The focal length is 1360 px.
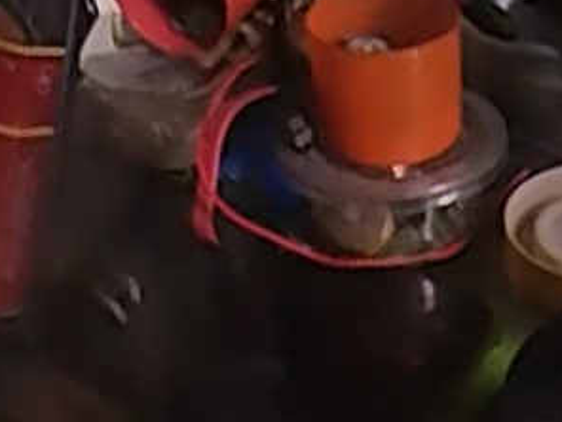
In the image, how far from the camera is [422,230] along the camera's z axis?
487 millimetres

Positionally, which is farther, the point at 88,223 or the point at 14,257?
the point at 88,223

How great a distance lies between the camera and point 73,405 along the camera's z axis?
47.2 centimetres

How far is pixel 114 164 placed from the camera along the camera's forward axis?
524mm

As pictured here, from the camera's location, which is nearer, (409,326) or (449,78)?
(449,78)

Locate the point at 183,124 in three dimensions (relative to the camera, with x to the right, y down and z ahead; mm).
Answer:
(-35, -31, 497)

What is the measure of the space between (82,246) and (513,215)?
0.531 ft

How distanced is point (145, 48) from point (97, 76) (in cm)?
2.1

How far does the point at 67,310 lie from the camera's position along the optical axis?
1.544 feet

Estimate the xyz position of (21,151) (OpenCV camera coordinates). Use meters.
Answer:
(-0.082, -0.019, 0.438)

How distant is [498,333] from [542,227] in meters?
0.10

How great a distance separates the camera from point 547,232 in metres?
0.47

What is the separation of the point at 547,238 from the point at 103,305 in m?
0.16

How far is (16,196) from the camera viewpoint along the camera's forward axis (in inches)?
17.24

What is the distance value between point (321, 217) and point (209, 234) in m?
0.04

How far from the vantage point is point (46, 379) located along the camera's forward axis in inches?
18.36

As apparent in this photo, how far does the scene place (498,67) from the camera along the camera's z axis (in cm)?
49.4

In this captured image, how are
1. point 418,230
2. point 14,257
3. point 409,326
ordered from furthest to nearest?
point 409,326
point 418,230
point 14,257

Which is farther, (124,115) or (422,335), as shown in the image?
(422,335)

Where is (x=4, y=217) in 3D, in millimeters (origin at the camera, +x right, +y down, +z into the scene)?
(-87, 2, 435)

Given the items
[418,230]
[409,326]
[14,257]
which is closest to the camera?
[14,257]

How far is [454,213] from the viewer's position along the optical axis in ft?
1.57

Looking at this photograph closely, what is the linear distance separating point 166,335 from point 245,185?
0.269 feet
